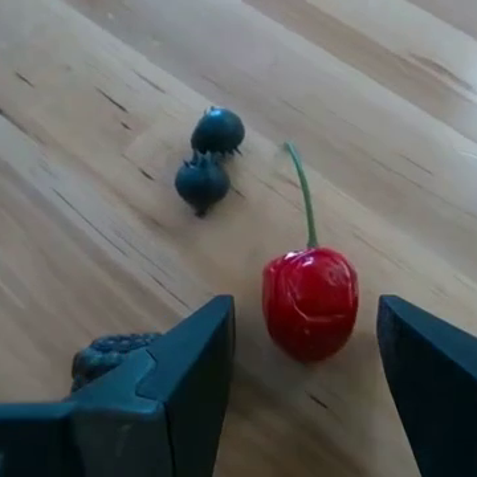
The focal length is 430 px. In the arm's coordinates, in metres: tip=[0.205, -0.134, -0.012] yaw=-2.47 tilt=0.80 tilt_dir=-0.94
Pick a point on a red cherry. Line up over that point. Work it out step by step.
Red cherry: at (310, 301)
Where the gripper would land: (312, 314)
Gap right in the image ~ -0.002 m
Gap up in the image ~ -0.001 m
Image right, in the arm's axes = (cos(yaw), sin(yaw)) = (cos(-2.47), sin(-2.47)) = (-0.783, -0.622)
Image up, in the arm's axes = (-sin(yaw), cos(yaw)) = (0.622, -0.783)
Move = gap right * image right + gap up * image up = -0.002 * (-0.783, -0.622) + (-0.001) * (0.622, -0.783) = (0.001, 0.002) m
Goal = tip + move = (0.205, -0.134) + (0.001, 0.002) = (0.206, -0.132) m
Length of the move = sqrt(0.001**2 + 0.002**2) = 0.002 m
Lined up before the move (within 0.02 m)? 0.002 < 0.02, so yes
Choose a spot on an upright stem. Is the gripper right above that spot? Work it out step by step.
Upright stem: at (306, 195)
Where the gripper would land: (312, 314)
Gap right in the image ~ 0.000 m
Gap up in the image ~ 0.037 m
Image right, in the arm's axes = (cos(yaw), sin(yaw)) = (cos(-2.47), sin(-2.47)) = (-0.783, -0.622)
Image up, in the arm's axes = (-sin(yaw), cos(yaw)) = (0.622, -0.783)
Move = gap right * image right + gap up * image up = 0.000 * (-0.783, -0.622) + 0.037 * (0.622, -0.783) = (0.023, -0.029) m
Goal = tip + move = (0.205, -0.134) + (0.023, -0.029) = (0.228, -0.163) m
Length of the move = sqrt(0.023**2 + (-0.029)**2) = 0.037 m
Lined up (within 0.02 m)? 0.037 >= 0.02, so no
